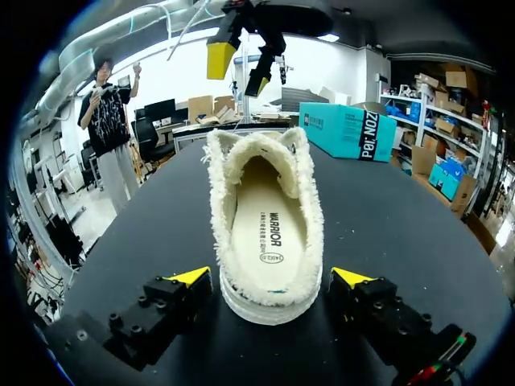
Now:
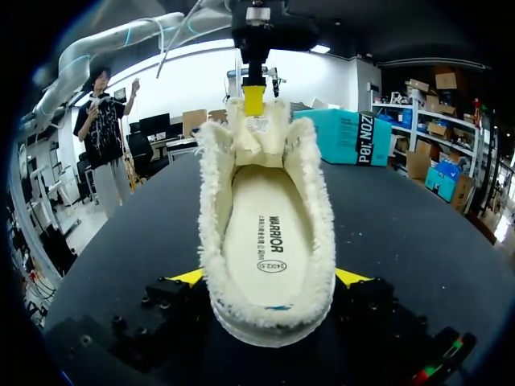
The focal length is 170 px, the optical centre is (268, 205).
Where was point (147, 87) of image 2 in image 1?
[151, 72]
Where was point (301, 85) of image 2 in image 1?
[309, 72]
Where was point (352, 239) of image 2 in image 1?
[345, 235]
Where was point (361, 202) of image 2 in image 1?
[359, 199]
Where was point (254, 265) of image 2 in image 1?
[257, 257]
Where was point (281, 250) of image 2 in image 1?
[279, 244]
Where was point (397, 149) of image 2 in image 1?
[403, 142]
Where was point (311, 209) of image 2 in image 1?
[304, 213]
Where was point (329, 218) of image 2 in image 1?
[320, 221]
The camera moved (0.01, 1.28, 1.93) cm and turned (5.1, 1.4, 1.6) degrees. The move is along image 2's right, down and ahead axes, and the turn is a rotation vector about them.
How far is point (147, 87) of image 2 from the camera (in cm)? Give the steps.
Match in image 1: (151, 72)
Lens distortion: too large to triangulate
Depth ~ 212.1 cm
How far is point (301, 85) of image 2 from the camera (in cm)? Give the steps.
Match in image 1: (309, 72)
Lens distortion: too large to triangulate
Depth ~ 286.8 cm
